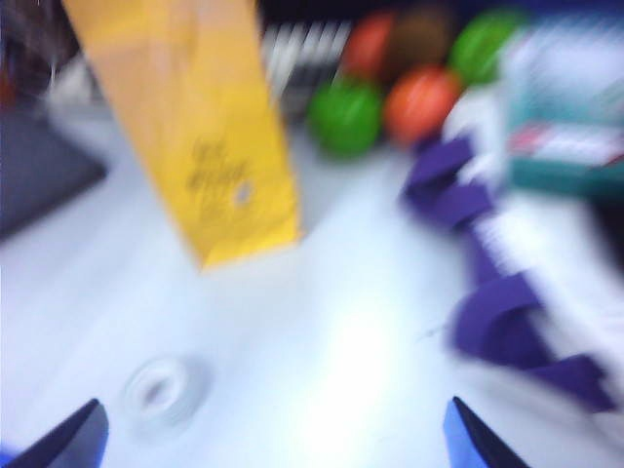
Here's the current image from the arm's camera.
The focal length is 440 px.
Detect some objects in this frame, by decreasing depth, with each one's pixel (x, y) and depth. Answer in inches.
1. orange ball: [364, 52]; 18.5 in
2. green ball: [344, 116]; 17.4 in
3. orange ball: [417, 106]; 17.0 in
4. green ball: [474, 55]; 16.7 in
5. brown ball: [424, 34]; 16.5 in
6. white tape roll: [165, 393]; 12.3 in
7. yellow box: [183, 79]; 10.7 in
8. purple ribbon: [493, 325]; 10.4 in

